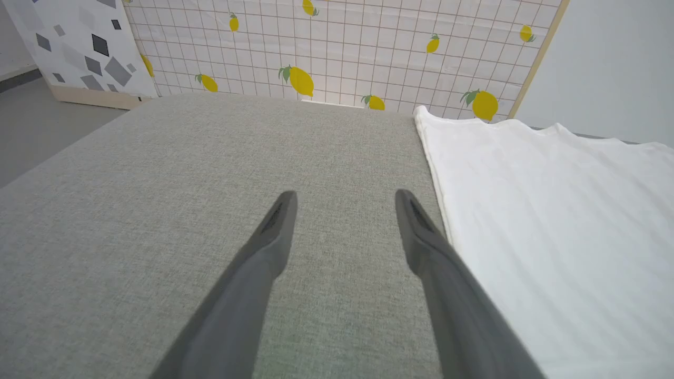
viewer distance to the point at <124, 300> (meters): 0.142
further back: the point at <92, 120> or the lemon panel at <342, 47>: point at <92, 120>
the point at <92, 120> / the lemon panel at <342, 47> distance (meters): 1.034
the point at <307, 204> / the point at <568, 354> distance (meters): 0.184
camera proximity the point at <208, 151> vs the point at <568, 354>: point at <568, 354>
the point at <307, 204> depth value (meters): 0.208
